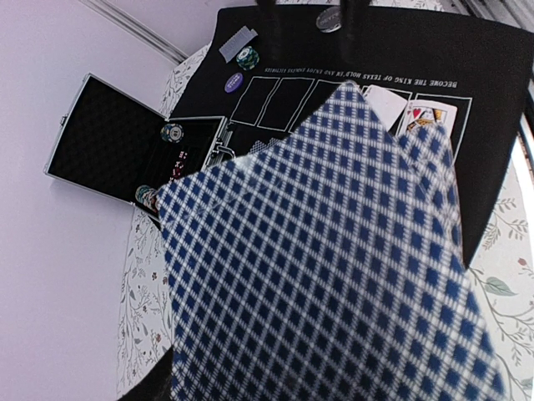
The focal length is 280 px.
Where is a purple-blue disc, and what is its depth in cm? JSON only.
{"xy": [234, 81], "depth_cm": 52.4}
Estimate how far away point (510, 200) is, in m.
0.20
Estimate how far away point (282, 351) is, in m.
0.05
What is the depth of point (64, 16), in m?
0.50
